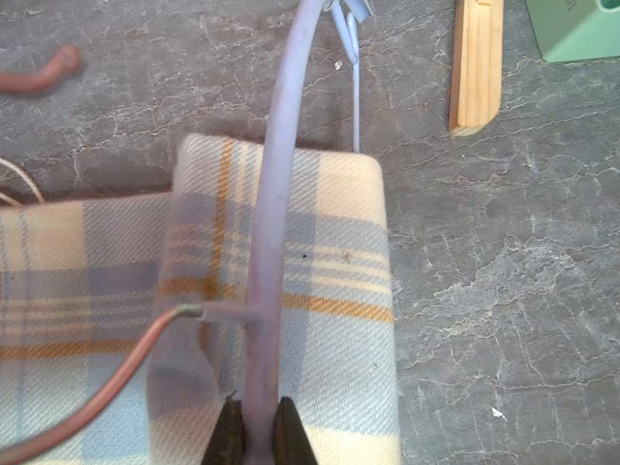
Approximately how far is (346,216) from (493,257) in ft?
0.393

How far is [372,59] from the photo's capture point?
256 millimetres

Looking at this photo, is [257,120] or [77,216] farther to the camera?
[257,120]

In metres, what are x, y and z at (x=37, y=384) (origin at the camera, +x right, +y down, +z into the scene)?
(-0.153, 0.080, 0.149)

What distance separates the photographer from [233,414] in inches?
3.19

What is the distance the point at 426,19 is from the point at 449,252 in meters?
0.177

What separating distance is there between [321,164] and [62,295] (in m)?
0.171

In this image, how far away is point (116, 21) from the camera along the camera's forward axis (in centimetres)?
23.3

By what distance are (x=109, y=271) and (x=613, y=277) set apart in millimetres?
331

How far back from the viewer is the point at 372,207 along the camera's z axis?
18.4cm

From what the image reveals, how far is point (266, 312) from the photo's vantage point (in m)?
0.087

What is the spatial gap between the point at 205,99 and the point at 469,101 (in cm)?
19.2

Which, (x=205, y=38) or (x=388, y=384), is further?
(x=205, y=38)

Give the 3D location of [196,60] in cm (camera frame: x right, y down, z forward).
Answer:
(-9.0, -12.7, 23.5)

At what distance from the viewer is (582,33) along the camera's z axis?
0.825 ft

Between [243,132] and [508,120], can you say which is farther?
[508,120]

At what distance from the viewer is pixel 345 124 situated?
0.241m

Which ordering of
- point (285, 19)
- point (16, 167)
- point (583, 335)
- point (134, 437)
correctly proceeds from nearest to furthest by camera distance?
point (134, 437) → point (16, 167) → point (583, 335) → point (285, 19)

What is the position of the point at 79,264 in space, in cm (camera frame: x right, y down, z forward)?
(-14.0, 1.8, 16.7)

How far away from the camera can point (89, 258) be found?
0.170 meters

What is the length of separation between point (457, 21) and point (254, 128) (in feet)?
0.583

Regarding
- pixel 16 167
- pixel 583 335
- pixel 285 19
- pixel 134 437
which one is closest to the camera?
pixel 134 437

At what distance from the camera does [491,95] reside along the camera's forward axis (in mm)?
249
